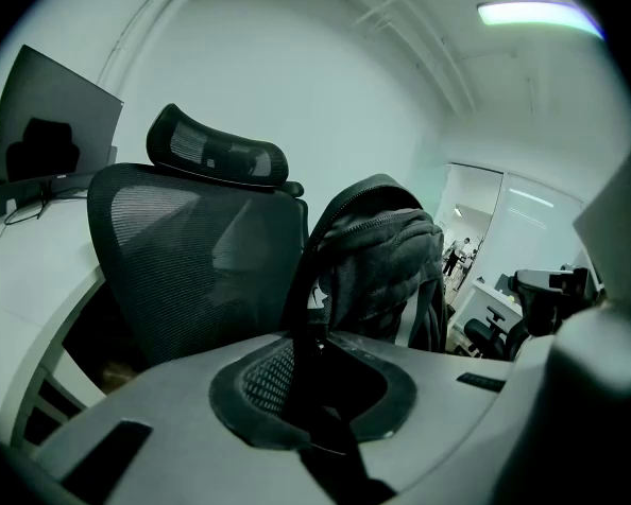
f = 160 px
Estimate depth: the point at (x=377, y=154). Answer: 1741 mm
Depth of the point at (x=251, y=123) from the viewer? Answer: 1031 mm
Give me the range from the camera to the point at (x=323, y=163). Answer: 1501 mm
distance camera the point at (x=284, y=105) Answer: 1080 mm
What distance separates the point at (x=272, y=123) from the camera? Answer: 1113 mm
So how far away from us is the point at (x=297, y=162) in this picture? Answer: 1377 mm
The point at (x=219, y=180) is how far from the camera? Answer: 328 mm
Let me check the distance from the point at (x=284, y=105) to the point at (x=297, y=162). Answer: 531 mm
